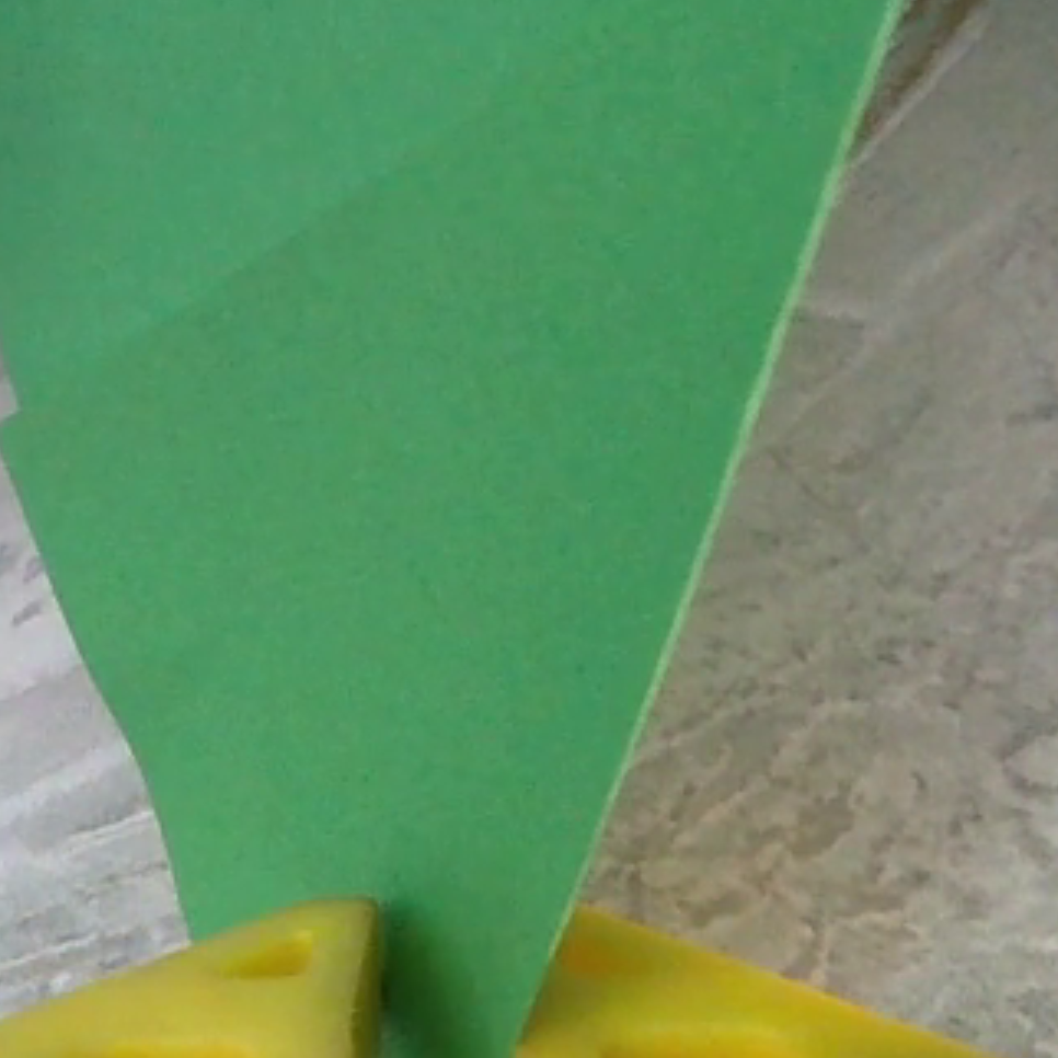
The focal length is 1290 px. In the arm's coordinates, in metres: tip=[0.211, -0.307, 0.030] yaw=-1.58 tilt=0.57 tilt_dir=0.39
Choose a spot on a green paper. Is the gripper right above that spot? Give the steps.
Green paper: at (386, 54)
Where the gripper would land: (425, 966)
Gap right in the picture ≈ -0.003 m
Gap up in the picture ≈ 0.069 m
Picture right, in the arm's axes = (cos(yaw), sin(yaw)) = (cos(-1.58), sin(-1.58)) = (-0.009, -1.000)
Picture up, in the arm's axes = (-sin(yaw), cos(yaw)) = (1.000, -0.009)
Move = gap right · picture right + gap up · picture up = -0.003 · (-0.009, -1.000) + 0.069 · (1.000, -0.009) = (0.069, 0.002) m
New position = tip + move = (0.211, -0.307) + (0.069, 0.002) = (0.280, -0.305) m
Distance to move = √(0.069² + 0.002²) = 0.069 m
Lined up (within 0.02 m)? 0.069 ≥ 0.02, so no
